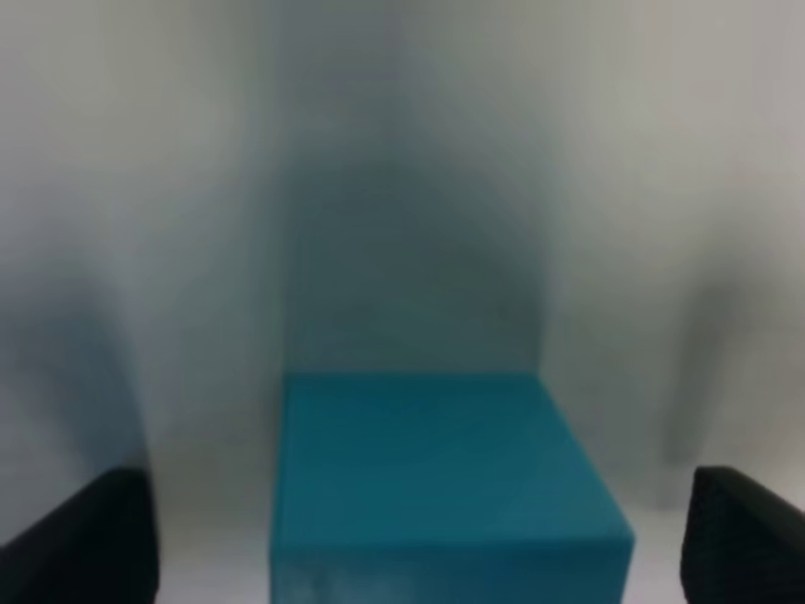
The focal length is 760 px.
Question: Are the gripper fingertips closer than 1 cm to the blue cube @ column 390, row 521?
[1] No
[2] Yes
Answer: 1

